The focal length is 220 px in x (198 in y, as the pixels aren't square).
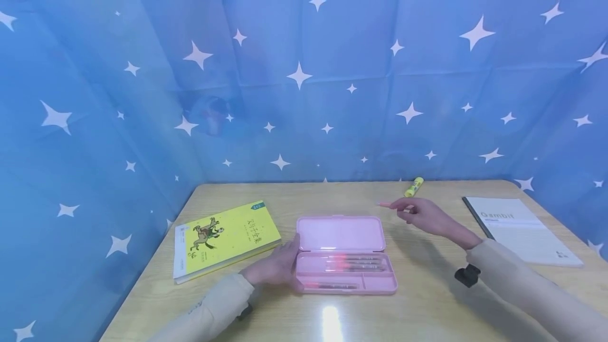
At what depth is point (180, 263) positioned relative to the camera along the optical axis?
1.625ft

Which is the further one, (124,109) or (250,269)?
(124,109)

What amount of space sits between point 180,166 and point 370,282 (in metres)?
0.600

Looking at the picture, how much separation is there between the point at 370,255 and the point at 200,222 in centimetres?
44.1

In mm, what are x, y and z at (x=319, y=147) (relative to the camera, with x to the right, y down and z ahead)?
(63, -77, 649)

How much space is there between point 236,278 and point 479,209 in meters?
0.632

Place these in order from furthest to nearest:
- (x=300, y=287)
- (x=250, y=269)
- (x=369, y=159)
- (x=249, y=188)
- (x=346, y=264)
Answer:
(x=249, y=188)
(x=369, y=159)
(x=346, y=264)
(x=300, y=287)
(x=250, y=269)

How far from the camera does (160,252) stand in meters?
0.538

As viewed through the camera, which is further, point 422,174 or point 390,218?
point 422,174

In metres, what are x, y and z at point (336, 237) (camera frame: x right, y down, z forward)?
(0.092, 0.172, 0.526)

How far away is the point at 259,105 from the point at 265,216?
0.322 m

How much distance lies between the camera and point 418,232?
55.3 centimetres

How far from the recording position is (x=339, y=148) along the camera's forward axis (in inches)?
25.49

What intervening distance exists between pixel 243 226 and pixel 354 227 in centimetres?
27.7

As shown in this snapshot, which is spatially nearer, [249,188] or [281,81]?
[281,81]

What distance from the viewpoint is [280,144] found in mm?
653

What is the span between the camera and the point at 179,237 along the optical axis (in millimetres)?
561

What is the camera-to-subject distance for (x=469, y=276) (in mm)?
392

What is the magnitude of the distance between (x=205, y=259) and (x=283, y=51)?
53.6 centimetres

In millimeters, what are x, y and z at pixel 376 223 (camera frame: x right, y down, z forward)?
(190, 140, 543)

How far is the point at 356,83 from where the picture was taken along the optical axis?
53.6 cm

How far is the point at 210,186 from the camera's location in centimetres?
76.2

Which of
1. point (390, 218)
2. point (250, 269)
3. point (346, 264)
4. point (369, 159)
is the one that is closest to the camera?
point (250, 269)
